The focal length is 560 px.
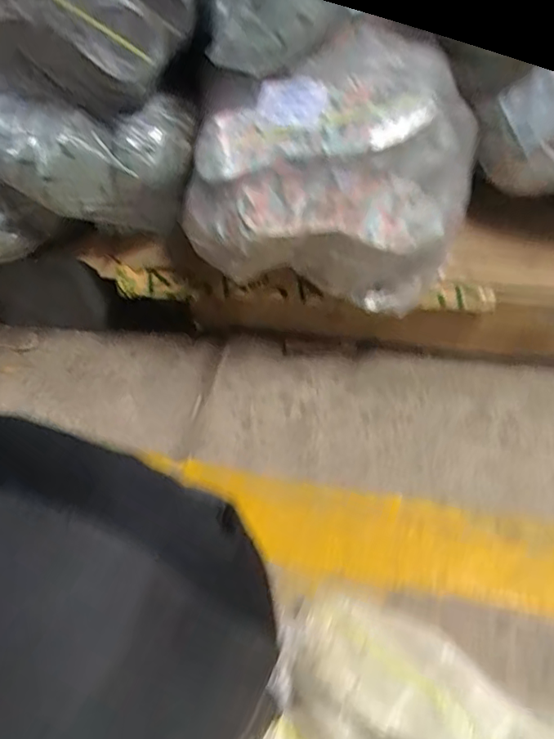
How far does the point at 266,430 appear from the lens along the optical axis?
2.439ft

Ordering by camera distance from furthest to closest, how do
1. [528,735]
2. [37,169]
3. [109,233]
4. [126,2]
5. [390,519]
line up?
[109,233] → [390,519] → [37,169] → [126,2] → [528,735]

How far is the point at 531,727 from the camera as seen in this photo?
0.40m

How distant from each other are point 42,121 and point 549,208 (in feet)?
2.10

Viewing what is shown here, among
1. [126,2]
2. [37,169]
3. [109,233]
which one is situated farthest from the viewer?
[109,233]

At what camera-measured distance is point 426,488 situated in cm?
68.1

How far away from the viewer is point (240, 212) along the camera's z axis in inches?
24.40

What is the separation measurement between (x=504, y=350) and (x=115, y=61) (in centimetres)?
60.9

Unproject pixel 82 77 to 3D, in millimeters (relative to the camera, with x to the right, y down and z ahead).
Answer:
(-206, -308, 587)

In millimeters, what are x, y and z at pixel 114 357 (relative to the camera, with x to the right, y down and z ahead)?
(-241, -18, 828)

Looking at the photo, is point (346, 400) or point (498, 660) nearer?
point (498, 660)

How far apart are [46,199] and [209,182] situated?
0.19 m

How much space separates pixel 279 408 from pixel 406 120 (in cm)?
39.5

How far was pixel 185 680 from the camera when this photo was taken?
0.606 feet

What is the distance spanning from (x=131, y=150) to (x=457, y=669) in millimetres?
606

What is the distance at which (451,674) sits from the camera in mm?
438

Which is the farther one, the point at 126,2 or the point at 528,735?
the point at 126,2

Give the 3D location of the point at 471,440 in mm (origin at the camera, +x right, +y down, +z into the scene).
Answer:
(257, 93, 733)

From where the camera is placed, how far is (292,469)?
719 mm

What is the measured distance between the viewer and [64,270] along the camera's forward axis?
0.75 meters

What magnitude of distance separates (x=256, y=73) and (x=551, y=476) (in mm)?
607

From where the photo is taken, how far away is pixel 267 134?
591 mm

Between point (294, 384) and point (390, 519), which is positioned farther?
point (294, 384)
